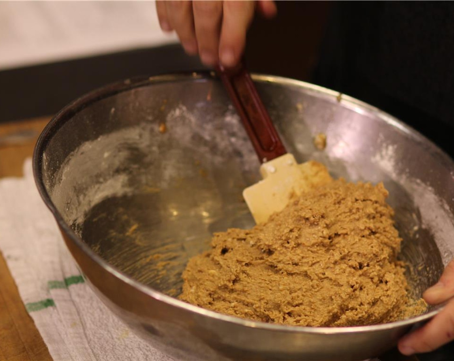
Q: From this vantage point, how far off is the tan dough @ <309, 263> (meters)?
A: 0.546 m
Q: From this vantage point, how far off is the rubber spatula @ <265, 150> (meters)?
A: 0.624 m
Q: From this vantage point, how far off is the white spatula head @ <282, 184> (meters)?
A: 0.613 m
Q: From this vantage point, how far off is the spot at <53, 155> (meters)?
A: 0.541 m
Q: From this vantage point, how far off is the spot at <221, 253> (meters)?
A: 0.581 m
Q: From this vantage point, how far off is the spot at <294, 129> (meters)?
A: 0.661 m
